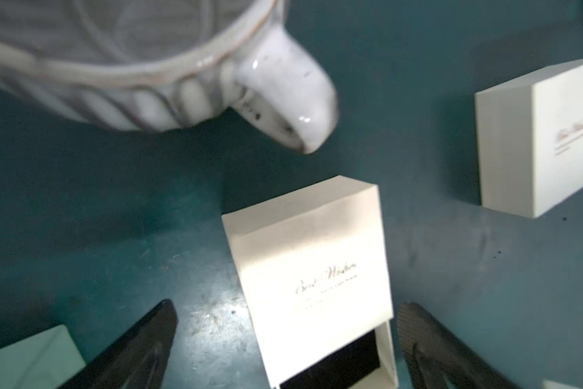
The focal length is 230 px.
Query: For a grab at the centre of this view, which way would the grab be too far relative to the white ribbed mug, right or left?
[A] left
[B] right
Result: B
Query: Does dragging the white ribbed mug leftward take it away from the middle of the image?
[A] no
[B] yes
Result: B
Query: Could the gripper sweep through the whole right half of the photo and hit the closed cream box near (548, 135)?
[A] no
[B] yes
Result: B
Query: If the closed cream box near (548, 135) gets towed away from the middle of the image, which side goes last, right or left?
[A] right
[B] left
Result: B
